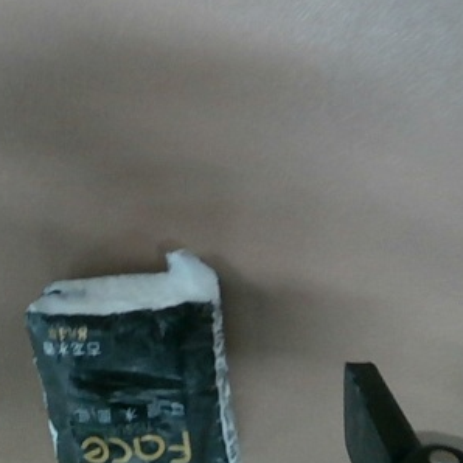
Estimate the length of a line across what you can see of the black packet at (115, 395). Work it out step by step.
True size ≈ 5.1 cm
Endpoints: (47, 404), (228, 382)
Size in the image = sqrt((228 - 47)^2 + (404 - 382)^2) = 182 px
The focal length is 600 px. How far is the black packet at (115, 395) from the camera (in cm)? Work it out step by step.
Depth = focal length * true size / size in the image = 600 * 5.1 / 182 = 16.8 cm
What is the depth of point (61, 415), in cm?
16.7
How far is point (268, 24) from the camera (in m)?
0.170
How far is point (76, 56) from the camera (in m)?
0.175
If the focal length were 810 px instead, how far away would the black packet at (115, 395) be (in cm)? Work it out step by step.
Depth = focal length * true size / size in the image = 810 * 5.1 / 182 = 22.7 cm
